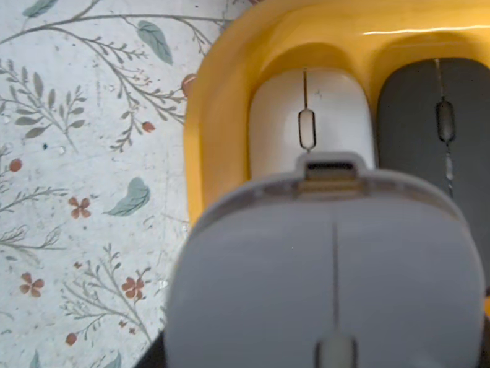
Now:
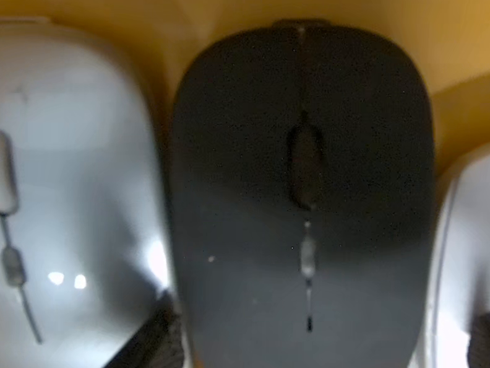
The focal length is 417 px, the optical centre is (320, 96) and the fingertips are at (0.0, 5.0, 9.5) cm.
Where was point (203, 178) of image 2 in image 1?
[396, 129]
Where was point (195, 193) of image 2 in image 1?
[392, 137]
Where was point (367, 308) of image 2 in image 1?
[483, 204]
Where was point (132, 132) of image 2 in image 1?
[363, 111]
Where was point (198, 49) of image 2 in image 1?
[391, 72]
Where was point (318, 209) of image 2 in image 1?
[452, 142]
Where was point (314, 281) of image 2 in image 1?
[453, 182]
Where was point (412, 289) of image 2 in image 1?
out of view
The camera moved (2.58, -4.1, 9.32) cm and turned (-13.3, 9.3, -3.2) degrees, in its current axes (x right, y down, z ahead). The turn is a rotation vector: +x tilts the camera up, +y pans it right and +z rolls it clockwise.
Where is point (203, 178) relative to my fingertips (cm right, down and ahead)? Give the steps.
Same point in image 1: (396, 129)
Lens distortion: small
Without the rotation = (396, 129) rotated by (13.3, -9.3, 3.2) degrees = (328, 34)
Shift in y = 34 − 178 = -144 px
Pixels from centre = 34 − 96 = -62 px
Depth = (focal length × move down − pixels from centre × move ahead) ÷ shift = (417 × (-4.1) − (-62) × 9.32) ÷ (-144) = (-1709.7 − (-577.84)) ÷ (-144) = -1131.86 ÷ (-144) = 7.9 cm
Right of the camera = (x − centre x) × depth ÷ focal length = (203 − 320) × 7.9 ÷ 417 = -2.2 cm
Down from the camera = (y − centre y) × depth ÷ focal length = (178 − 96) × 7.9 ÷ 417 = 1.6 cm
Offset = (right, down, depth) − fingertips = (-2.2, 1.6, 7.9) − (0.0, 5.0, 9.5) = (-2.2, -3.4, -1.6) cm
Would the fingertips close on that exact spot? no
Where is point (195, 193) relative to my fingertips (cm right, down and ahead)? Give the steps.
Same point in image 1: (392, 137)
Lens distortion: small
Without the rotation = (392, 137) rotated by (13.3, -9.3, 3.2) degrees = (324, 42)
Shift in y = 42 − 193 = -151 px
Pixels from centre = 42 − 96 = -54 px
Depth = (focal length × move down − pixels from centre × move ahead) ÷ shift = (417 × (-4.1) − (-54) × 9.32) ÷ (-151) = (-1709.7 − (-503.28)) ÷ (-151) = -1206.42 ÷ (-151) = 8.0 cm
Right of the camera ≈ -2.4 cm
Down from the camera ≈ 1.7 cm
Offset = (right, down, depth) − fingertips = (-2.4, 1.7, 8.0) − (0.0, 5.0, 9.5) = (-2.4, -3.3, -1.5) cm
Would the fingertips close on that exact spot? no
